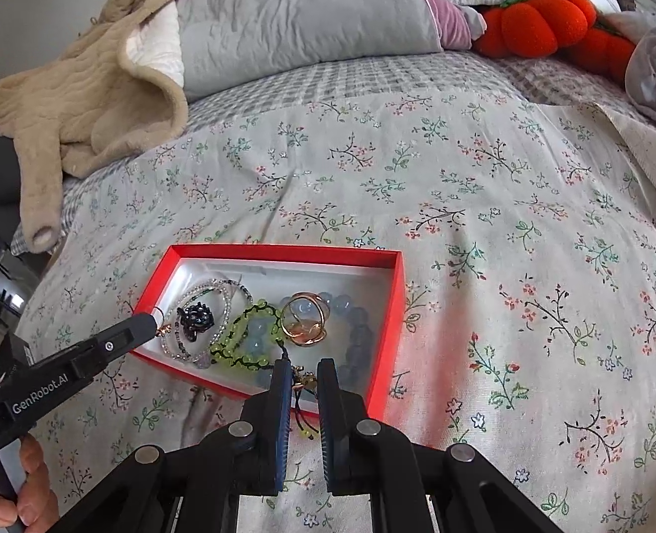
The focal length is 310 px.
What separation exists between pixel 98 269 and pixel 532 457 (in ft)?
1.68

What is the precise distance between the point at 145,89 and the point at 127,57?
0.11 m

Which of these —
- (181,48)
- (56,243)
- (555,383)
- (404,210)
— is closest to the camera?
(555,383)

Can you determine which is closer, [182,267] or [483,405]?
[483,405]

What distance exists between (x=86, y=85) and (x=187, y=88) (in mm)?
441

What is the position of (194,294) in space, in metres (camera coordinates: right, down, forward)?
(-0.101, 0.020, 0.217)

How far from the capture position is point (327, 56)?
554mm

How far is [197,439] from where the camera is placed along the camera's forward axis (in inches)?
7.08

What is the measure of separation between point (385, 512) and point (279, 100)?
498mm

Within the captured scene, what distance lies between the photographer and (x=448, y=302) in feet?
0.64

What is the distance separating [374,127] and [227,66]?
1.517ft

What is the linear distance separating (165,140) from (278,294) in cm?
41.4

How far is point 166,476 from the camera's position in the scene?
0.06 metres

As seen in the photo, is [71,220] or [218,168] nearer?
[218,168]

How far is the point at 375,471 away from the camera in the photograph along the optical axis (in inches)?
2.42

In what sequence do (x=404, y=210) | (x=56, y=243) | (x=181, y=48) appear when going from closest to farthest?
(x=404, y=210) < (x=181, y=48) < (x=56, y=243)

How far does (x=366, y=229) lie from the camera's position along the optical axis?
9.96 inches

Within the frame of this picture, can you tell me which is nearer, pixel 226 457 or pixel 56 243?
pixel 226 457

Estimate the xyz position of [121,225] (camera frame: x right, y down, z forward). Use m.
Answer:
(-0.347, -0.076, 0.431)

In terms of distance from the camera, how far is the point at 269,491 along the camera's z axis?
0.190ft

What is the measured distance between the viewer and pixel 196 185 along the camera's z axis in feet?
1.36

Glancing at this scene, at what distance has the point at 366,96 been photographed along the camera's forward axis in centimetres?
35.8

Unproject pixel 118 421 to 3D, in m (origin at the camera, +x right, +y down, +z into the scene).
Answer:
(-0.183, 0.133, 0.198)
